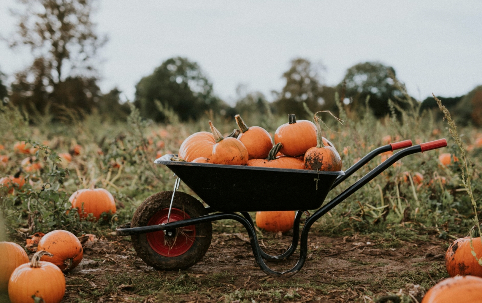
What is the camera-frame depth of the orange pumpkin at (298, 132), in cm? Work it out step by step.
Edge pixels: (293, 113), (293, 156)
Real size parallel to the image plane ≈ 25.7 cm
Size in the image = 156 − 113 = 43 px
Focal length ≈ 360 px
Depth = focal length × real size / size in the image = 360 × 25.7 / 43 = 215.2 cm
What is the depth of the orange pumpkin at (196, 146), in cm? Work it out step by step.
Edge pixels: (181, 144), (215, 143)
Real size parallel to the image plane ≈ 21.1 cm
Size in the image = √((215 − 181)² + (144 − 143)²) = 34 px
Depth = focal length × real size / size in the image = 360 × 21.1 / 34 = 223.4 cm
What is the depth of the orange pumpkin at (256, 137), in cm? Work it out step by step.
Edge pixels: (238, 114), (263, 158)
Real size parallel to the image plane ≈ 31.8 cm
Size in the image = √((263 − 238)² + (158 − 114)²) = 51 px
Depth = focal length × real size / size in the image = 360 × 31.8 / 51 = 224.5 cm
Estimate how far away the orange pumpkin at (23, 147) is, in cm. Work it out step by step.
Edge pixels: (13, 146), (31, 146)
Real size parallel to the image plane ≈ 24.4 cm
Size in the image = 31 − 13 = 18 px
Depth = focal length × real size / size in the image = 360 × 24.4 / 18 = 488.0 cm
